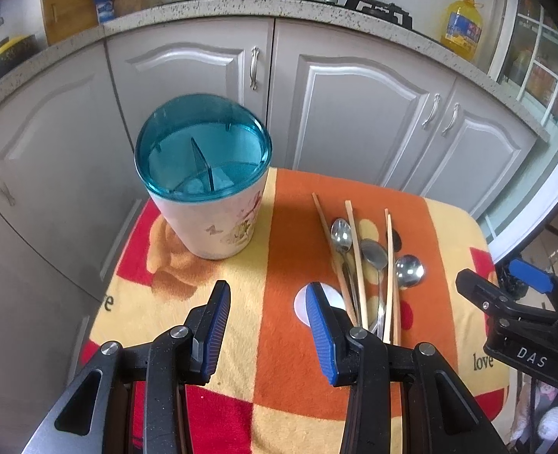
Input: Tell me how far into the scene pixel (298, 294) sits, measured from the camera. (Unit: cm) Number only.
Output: 24.1
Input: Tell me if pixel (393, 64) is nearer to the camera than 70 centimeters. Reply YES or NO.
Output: YES
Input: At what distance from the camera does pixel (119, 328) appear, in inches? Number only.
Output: 7.7
